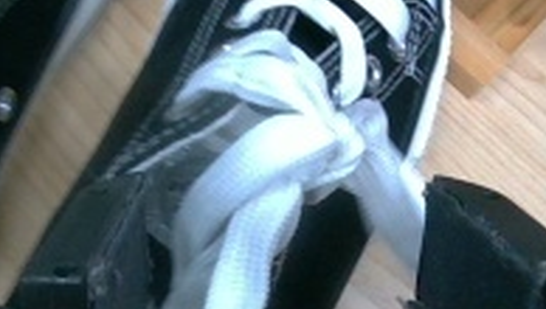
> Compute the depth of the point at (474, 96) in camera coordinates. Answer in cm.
Somewhere near 24.2 centimetres.
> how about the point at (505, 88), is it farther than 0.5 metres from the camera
Nope.
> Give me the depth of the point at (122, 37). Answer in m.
The camera is 0.210 metres from the point at (122, 37).
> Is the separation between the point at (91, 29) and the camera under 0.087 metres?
Nope.
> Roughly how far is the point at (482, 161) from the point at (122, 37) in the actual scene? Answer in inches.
Around 5.4 inches.
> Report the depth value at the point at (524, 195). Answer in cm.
22.9 centimetres, roughly.
